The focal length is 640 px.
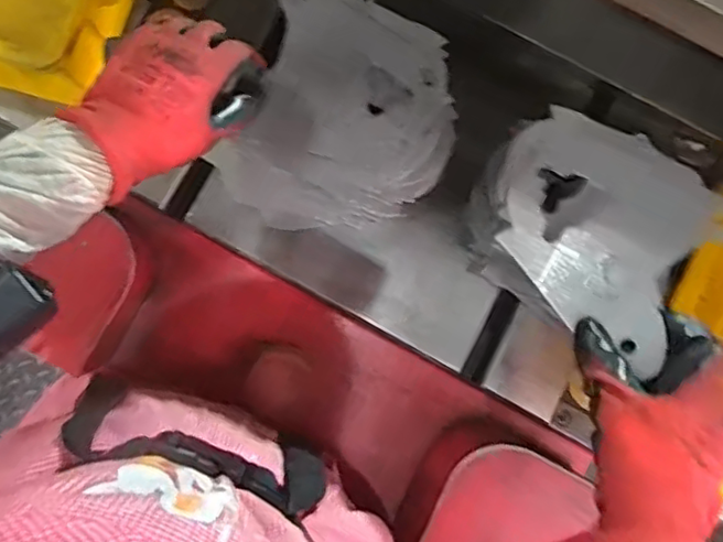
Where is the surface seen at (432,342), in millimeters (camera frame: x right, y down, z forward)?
(61, 57, 592)

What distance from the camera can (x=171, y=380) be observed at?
23.53 inches

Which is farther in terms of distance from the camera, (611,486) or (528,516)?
(528,516)

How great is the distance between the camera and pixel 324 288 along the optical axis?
58.2cm

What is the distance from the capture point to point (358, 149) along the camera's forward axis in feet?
1.554

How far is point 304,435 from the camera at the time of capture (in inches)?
22.39

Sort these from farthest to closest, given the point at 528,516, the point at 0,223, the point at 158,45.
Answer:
the point at 528,516 > the point at 158,45 > the point at 0,223

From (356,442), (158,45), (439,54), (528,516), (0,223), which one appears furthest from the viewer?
(356,442)

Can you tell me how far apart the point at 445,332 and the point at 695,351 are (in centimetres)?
23.0

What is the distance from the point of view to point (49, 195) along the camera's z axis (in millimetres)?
338

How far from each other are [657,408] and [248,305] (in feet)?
1.142

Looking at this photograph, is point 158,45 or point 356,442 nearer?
point 158,45

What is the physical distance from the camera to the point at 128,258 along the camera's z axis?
1.678 feet

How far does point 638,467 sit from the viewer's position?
37.7 centimetres

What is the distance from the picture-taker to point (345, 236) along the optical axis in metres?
0.572

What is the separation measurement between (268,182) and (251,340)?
162 millimetres

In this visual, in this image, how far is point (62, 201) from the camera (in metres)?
0.344

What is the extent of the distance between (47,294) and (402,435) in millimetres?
372

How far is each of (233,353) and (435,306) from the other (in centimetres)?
18.9

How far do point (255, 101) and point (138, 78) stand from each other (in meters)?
0.094

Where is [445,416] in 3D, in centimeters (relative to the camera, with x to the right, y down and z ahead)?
(7.4, 12.5, 61.6)

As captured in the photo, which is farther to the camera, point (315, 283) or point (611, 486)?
point (315, 283)

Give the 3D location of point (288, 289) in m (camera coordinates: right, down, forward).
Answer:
(-0.069, 0.012, 0.601)
